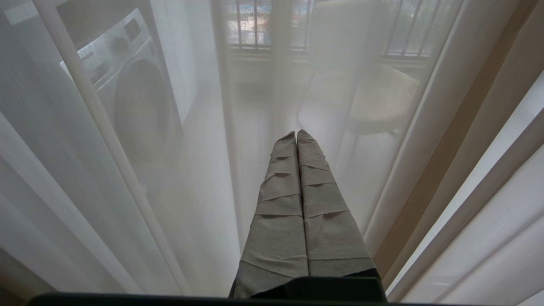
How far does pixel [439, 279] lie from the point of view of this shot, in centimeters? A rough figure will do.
70
